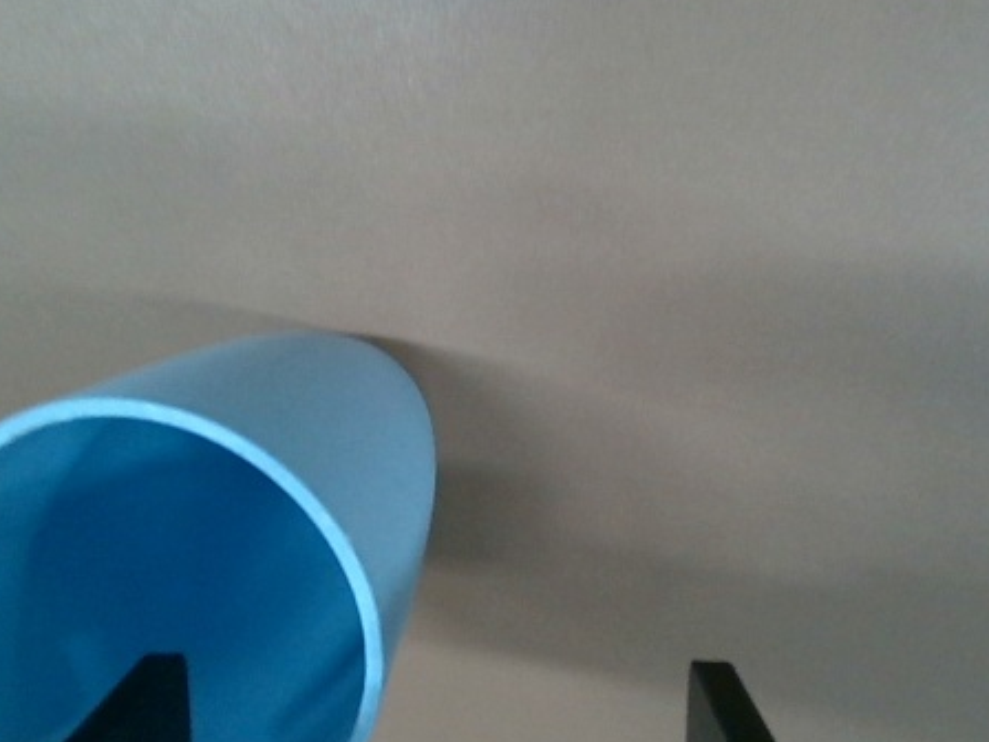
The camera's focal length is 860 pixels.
1. Which side of the fingers is the light-blue cup at pixel (82, 557) on, and how far over? A rough figure will do.
Looks like 7 centimetres left.
2. Say whether I should move up or down, in my camera's view, to point at the light-blue cup at pixel (82, 557).
Shift up.
3. How far from the camera would you say the light-blue cup at pixel (82, 557) is? A rough figure will do.
Estimated at 17 centimetres.
